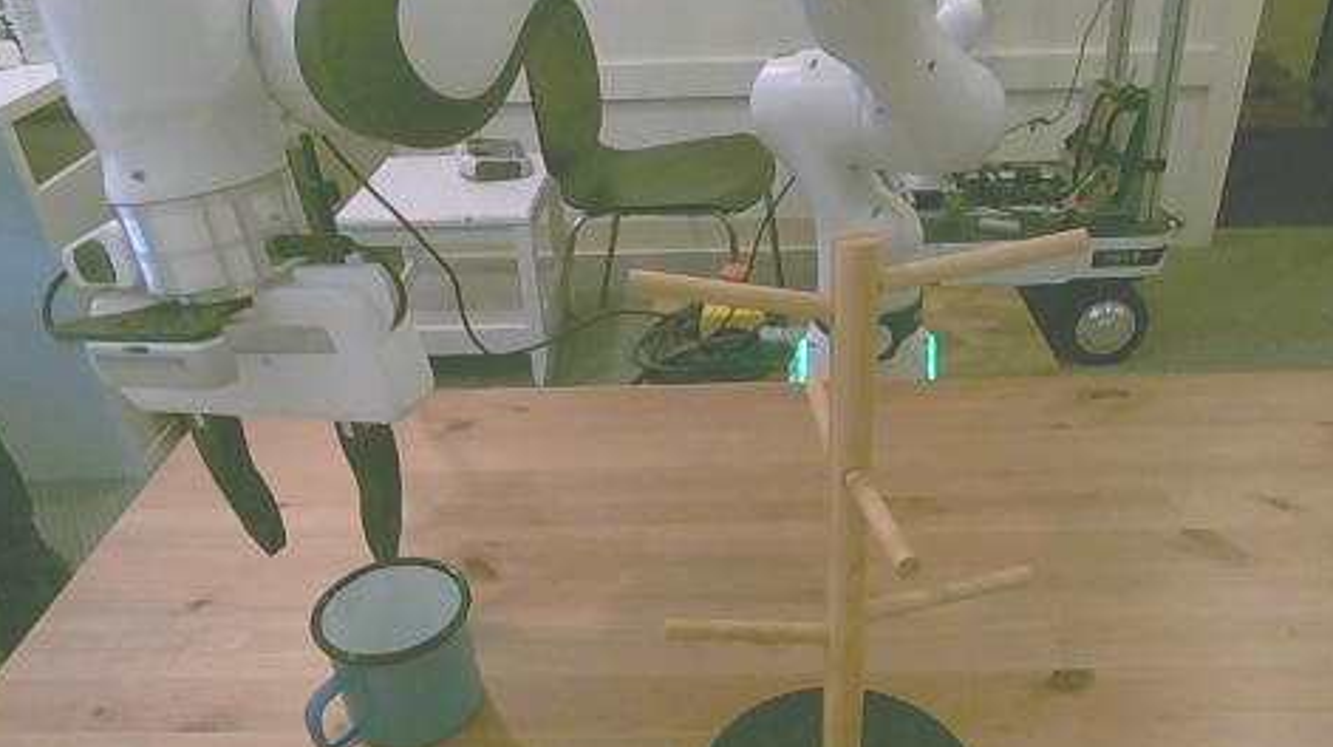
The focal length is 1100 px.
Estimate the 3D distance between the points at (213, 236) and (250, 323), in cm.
5.5
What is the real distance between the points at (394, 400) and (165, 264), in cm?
12.5
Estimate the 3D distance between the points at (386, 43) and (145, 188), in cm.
13.8
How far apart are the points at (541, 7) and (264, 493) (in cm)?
32.8
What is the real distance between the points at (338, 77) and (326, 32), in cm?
1.9
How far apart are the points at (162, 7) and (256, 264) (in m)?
0.119
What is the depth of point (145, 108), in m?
0.497
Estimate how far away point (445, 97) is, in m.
0.504
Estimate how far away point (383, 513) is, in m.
0.623
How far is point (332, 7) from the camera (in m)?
0.479
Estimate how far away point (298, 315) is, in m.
0.549
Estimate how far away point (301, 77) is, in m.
0.520
